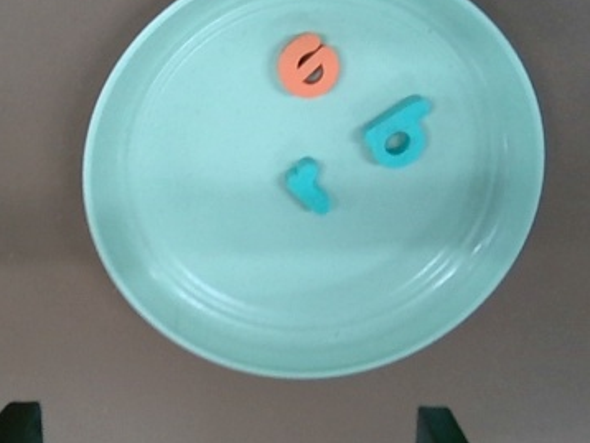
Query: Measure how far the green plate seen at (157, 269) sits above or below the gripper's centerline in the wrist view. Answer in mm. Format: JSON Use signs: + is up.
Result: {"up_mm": 6}
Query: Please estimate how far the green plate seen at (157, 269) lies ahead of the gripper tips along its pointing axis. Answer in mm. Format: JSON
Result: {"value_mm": 138}
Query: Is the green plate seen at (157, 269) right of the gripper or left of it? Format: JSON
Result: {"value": "left"}
